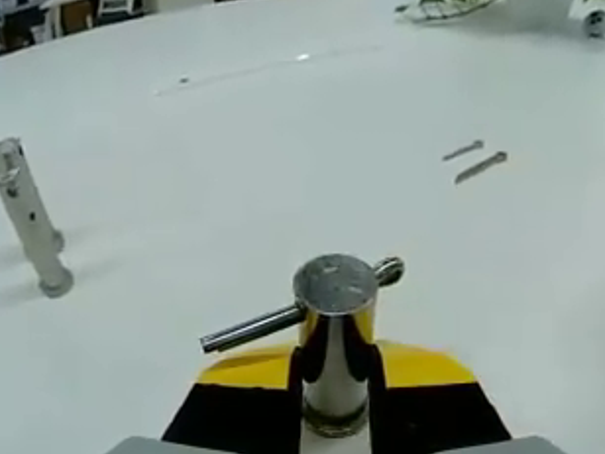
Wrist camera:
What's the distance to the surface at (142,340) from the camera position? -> Relative to the camera, the surface at (142,340) sits at a depth of 0.160 meters.
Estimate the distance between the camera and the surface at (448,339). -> Relative to the camera, the surface at (448,339) sits at a depth of 0.153 meters.
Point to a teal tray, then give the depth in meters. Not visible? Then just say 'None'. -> None
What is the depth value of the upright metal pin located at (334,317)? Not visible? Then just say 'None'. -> The camera is separated from the upright metal pin located at (334,317) by 0.093 meters.
